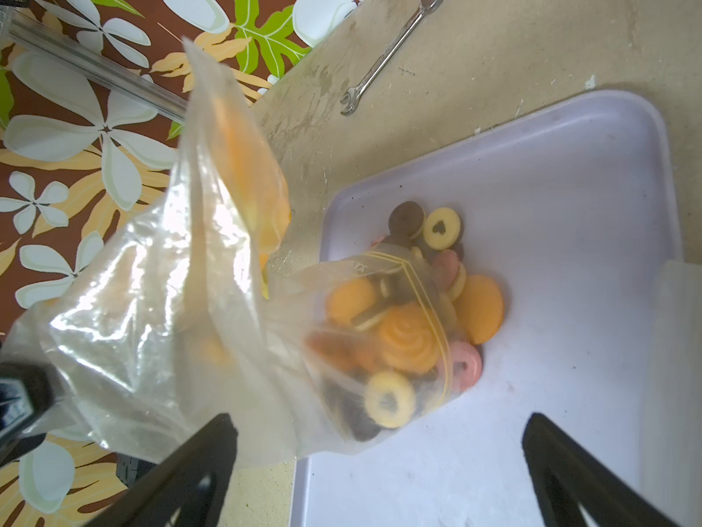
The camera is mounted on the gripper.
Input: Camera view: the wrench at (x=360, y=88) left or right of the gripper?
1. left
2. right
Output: 1.
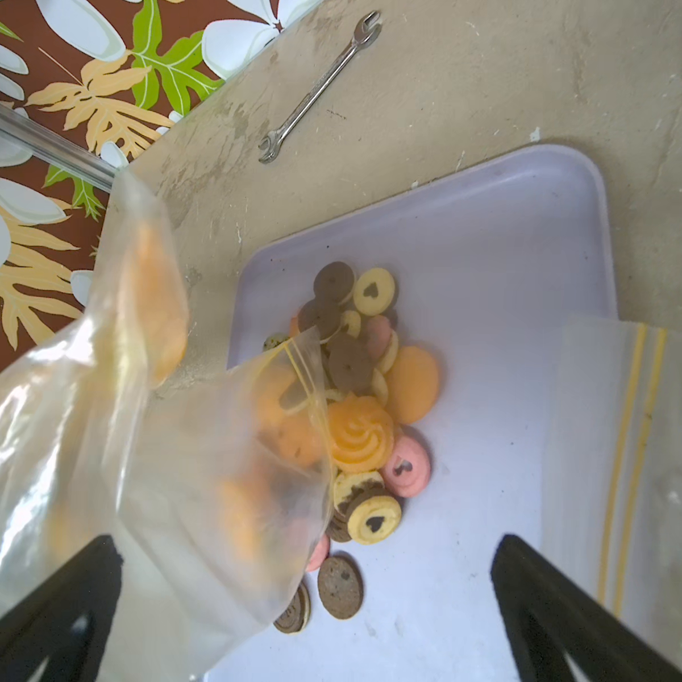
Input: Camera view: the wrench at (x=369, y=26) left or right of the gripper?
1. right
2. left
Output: 1.
